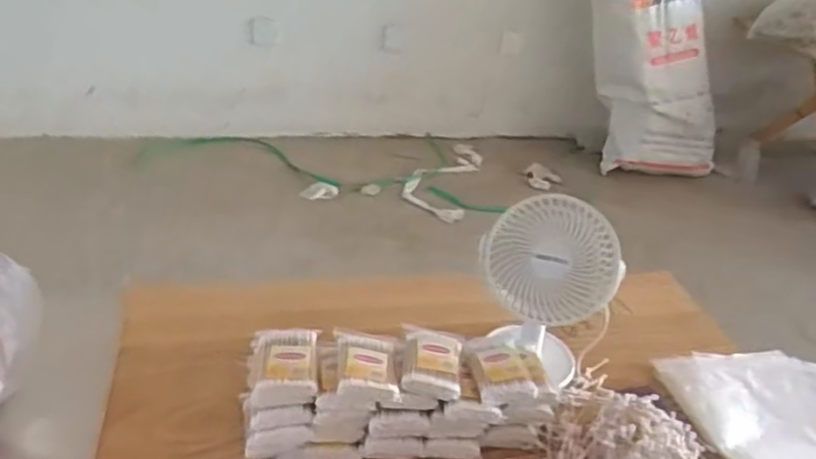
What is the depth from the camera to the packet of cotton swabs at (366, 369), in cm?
68.5
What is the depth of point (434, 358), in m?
0.690
